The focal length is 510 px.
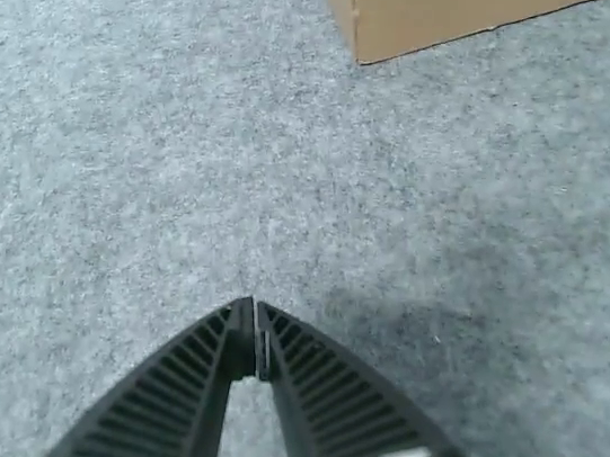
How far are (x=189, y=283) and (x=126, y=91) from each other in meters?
0.125

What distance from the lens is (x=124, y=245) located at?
218 mm

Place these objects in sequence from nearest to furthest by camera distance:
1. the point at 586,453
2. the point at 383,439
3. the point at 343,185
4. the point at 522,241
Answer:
the point at 383,439
the point at 586,453
the point at 522,241
the point at 343,185

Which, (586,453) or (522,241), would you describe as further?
(522,241)

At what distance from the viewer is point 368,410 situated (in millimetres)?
91

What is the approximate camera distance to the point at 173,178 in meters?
0.234

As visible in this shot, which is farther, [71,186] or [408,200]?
[71,186]

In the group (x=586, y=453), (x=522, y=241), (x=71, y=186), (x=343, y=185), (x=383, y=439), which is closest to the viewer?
(x=383, y=439)

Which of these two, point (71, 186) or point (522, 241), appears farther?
point (71, 186)

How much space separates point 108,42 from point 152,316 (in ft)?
0.591

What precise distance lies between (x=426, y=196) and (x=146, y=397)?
15.0cm

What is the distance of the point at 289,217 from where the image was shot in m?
0.215

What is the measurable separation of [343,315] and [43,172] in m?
0.165

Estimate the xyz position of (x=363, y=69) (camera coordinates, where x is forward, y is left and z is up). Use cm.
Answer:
(25.4, -2.9, 7.9)

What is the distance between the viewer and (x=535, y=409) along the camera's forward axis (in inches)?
6.55

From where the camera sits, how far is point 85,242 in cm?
22.2

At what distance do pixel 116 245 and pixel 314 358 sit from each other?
0.140m

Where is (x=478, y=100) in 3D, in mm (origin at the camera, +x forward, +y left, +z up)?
(234, -78, 58)

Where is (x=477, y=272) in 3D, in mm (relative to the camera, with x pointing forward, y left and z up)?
(192, -64, -17)

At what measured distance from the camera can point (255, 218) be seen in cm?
21.7

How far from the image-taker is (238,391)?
0.592 feet

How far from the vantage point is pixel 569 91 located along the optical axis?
0.229 m

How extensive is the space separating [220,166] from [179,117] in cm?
4.1
